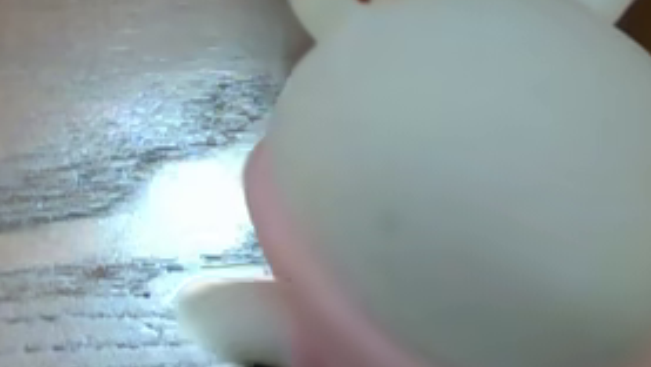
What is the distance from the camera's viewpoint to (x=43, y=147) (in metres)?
0.116

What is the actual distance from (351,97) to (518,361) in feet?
0.108

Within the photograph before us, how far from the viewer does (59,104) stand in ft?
0.369

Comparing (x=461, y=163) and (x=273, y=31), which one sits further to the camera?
(x=273, y=31)

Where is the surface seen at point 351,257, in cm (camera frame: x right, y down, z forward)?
(0.3, 0.8, 8.3)

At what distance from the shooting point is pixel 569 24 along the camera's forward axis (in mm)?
81

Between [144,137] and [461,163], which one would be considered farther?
[144,137]

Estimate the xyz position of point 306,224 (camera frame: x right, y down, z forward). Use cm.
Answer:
(-0.2, 0.4, 8.5)

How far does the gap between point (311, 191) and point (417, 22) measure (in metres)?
0.022

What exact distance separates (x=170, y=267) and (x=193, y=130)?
0.080 feet

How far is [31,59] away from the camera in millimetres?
110

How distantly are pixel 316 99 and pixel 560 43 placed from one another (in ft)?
0.091

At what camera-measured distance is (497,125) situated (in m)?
0.078

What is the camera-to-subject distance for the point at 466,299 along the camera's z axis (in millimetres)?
79

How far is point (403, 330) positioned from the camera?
0.081 metres

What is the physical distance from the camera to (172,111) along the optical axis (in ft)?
0.364

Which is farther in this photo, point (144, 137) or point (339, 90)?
point (144, 137)

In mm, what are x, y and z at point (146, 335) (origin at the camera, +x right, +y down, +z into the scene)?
(-28, 24, 132)

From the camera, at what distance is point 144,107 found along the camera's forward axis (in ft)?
0.365

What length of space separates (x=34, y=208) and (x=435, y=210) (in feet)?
0.227
